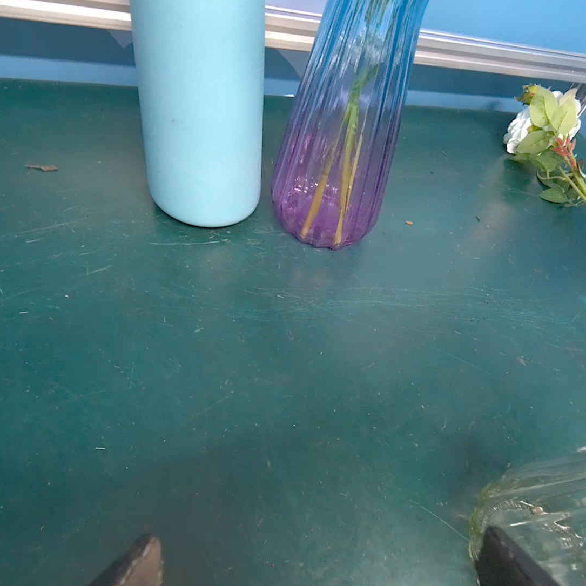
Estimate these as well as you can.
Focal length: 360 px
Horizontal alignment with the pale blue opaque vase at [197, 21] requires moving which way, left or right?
Left.
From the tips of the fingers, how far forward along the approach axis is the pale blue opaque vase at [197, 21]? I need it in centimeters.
Approx. 19.5 centimeters.
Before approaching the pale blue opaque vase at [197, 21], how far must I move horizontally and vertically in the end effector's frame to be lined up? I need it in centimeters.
6.9 centimeters to the left, 14.0 centimeters up.
